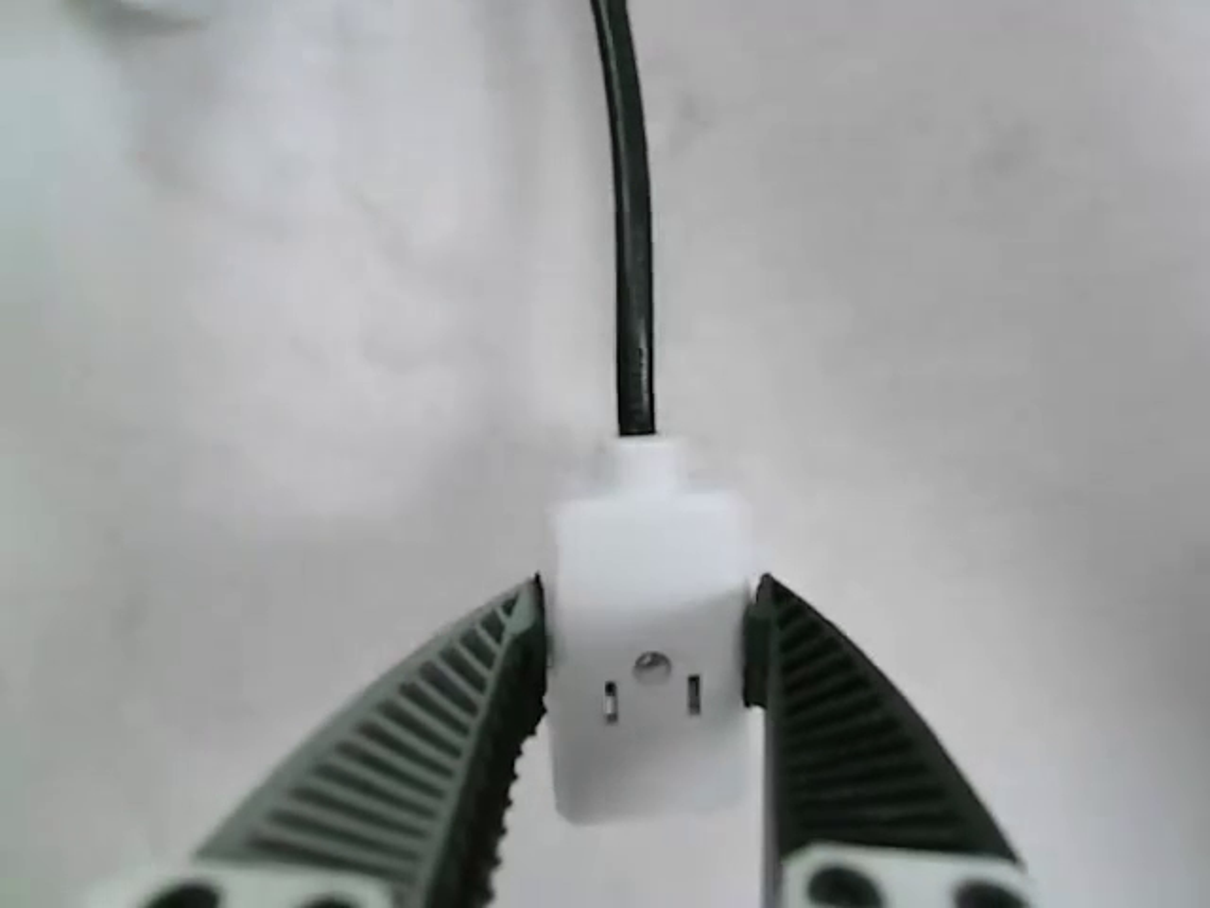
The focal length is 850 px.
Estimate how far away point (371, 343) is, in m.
0.158
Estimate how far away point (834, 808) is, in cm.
8.5
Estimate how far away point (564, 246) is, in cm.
15.1
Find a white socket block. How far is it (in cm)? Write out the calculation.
Pixel: (649, 577)
Endpoints: (645, 437), (651, 816)
Apparent size = sqrt((651 - 645)^2 + (816 - 437)^2) = 379 px
Actual size: about 5.5 cm
Distance from the camera = focal length * actual size / apparent size = 850 * 5.5 / 379 = 12.3 cm
